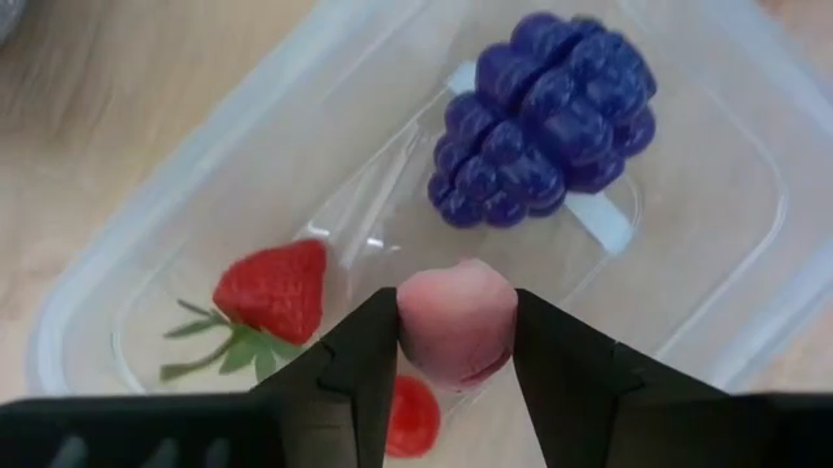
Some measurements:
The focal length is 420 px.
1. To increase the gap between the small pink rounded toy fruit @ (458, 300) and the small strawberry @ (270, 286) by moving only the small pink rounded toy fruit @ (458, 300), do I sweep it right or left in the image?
right
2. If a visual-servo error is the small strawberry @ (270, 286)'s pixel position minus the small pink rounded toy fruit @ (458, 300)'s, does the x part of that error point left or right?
left
